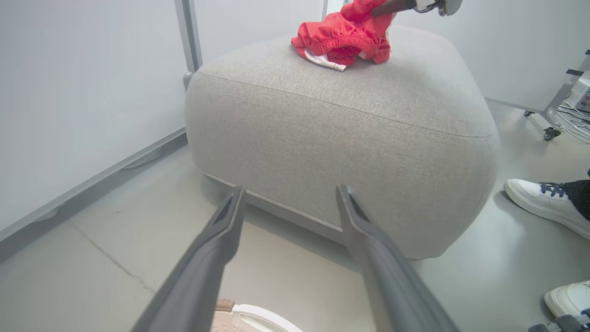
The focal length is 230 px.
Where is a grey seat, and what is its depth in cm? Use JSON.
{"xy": [345, 139], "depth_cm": 32.0}
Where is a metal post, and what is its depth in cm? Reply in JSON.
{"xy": [189, 37], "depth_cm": 65.8}
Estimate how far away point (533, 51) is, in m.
0.966
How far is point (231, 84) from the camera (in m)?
0.381
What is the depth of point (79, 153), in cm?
49.6
